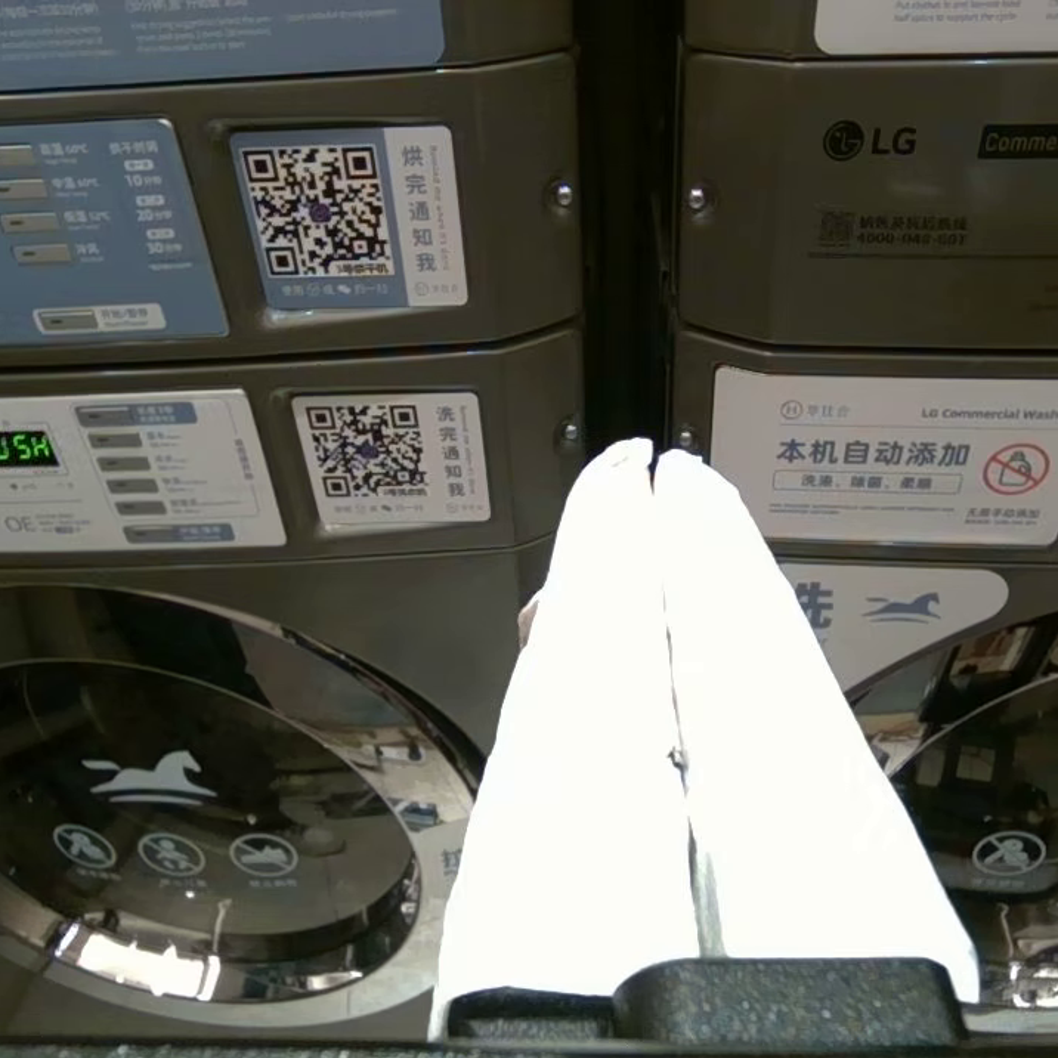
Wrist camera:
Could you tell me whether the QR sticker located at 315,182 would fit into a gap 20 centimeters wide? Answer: yes
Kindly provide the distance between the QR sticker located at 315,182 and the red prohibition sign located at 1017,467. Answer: 39.0 centimeters
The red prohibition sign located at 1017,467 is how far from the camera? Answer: 52.5 centimeters
